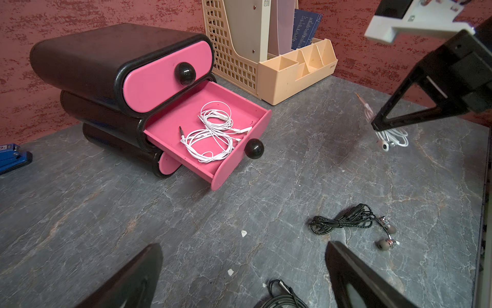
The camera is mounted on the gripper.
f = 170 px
Q: what is distance of the round black knob near (x=185, y=74) to the camera
(in meters) Answer in a sentence.
A: The round black knob near (x=185, y=74) lies at roughly 0.25 metres from the camera.
Q: For the TCP to reach the top pink drawer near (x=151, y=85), what translation is needed in the TCP frame (meters)? Answer in a sentence.
A: The displacement from the fingertips to the top pink drawer in the end-effector frame is 0.12 metres to the left, 0.06 metres up and 0.18 metres forward.
Q: What left-right and up-down translation of the end effector aligns it with the round black knob near (x=185, y=74), leaving depth alone (meters)? Answer in a sentence.
A: Getting the TCP in line with the round black knob near (x=185, y=74) takes 0.08 metres to the left and 0.07 metres up.
